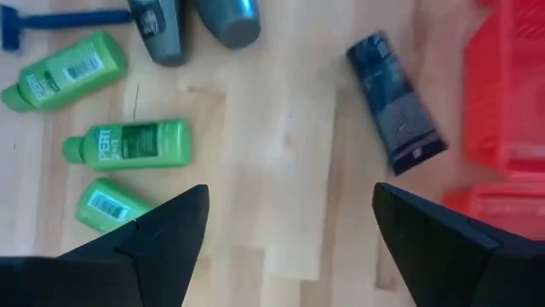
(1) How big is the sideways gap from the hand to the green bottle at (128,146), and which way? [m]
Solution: 0.117 m left
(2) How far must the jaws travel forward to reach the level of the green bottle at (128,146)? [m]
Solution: about 0.098 m
